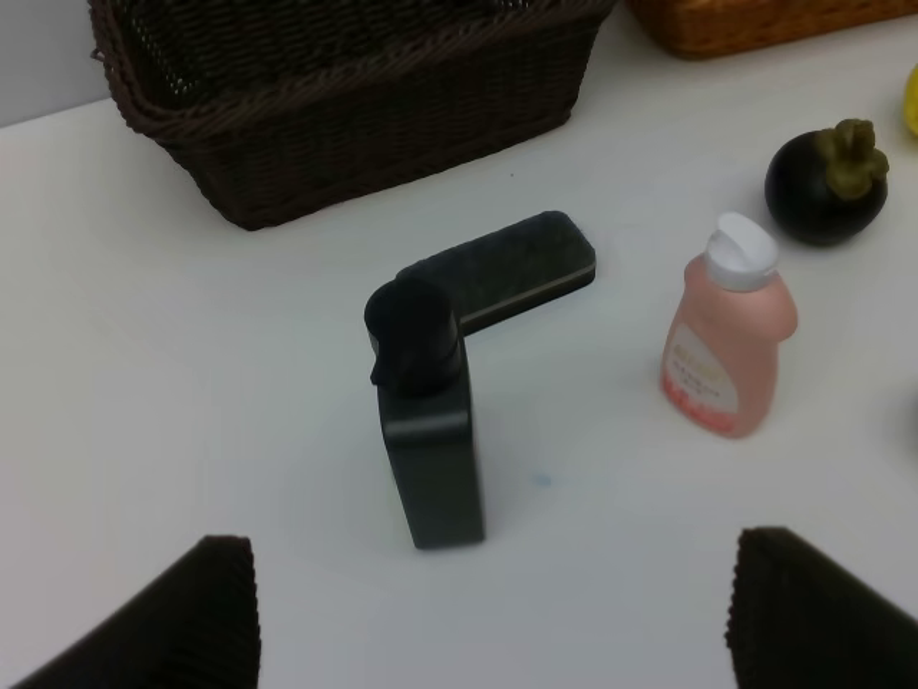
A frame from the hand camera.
Q1. Determine whether the pump bottle located at (428, 429) is within 9 centimetres of the end-effector fingertips. (Y/N)
A1. N.

